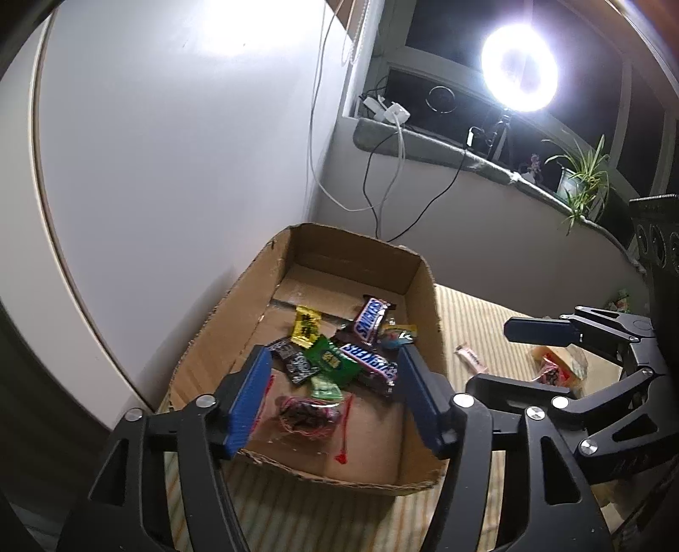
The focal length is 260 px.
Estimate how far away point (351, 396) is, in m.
0.20
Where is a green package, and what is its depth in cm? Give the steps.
Pixel: (324, 355)
Edges: (312, 345), (352, 379)
Size in pixels = √((352 - 312)² + (379 - 345)²) = 52 px
Actual size ≈ 4.5 cm
Depth = focal length × actual size / size in pixels = 260 × 4.5 / 52 = 22.5 cm
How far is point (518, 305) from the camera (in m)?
0.72
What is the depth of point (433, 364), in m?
0.19
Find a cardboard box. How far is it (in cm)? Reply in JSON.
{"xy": [324, 269], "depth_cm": 33.8}
